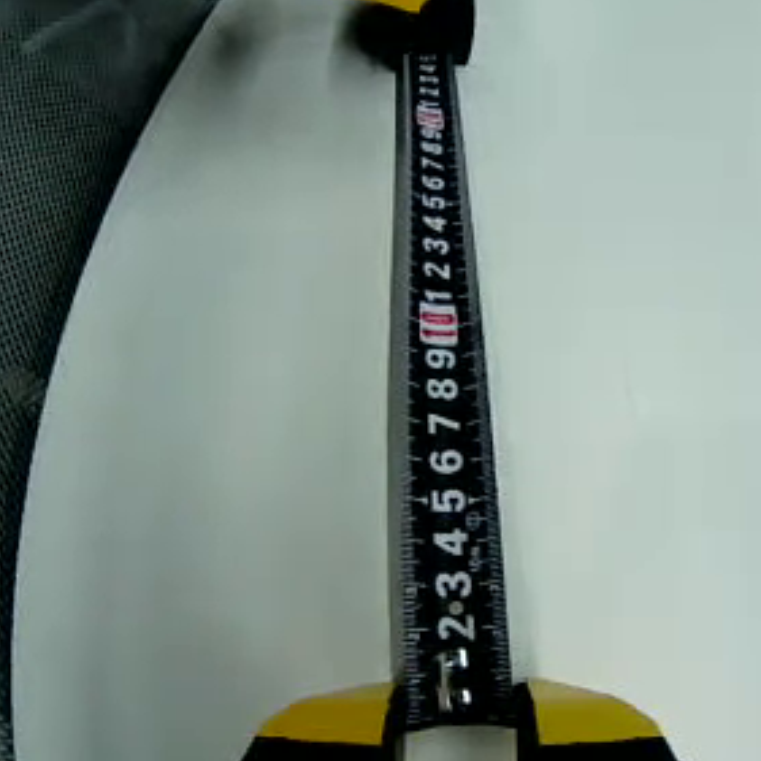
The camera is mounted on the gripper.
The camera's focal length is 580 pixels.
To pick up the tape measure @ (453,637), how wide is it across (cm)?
2.4cm
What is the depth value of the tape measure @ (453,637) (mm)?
121mm
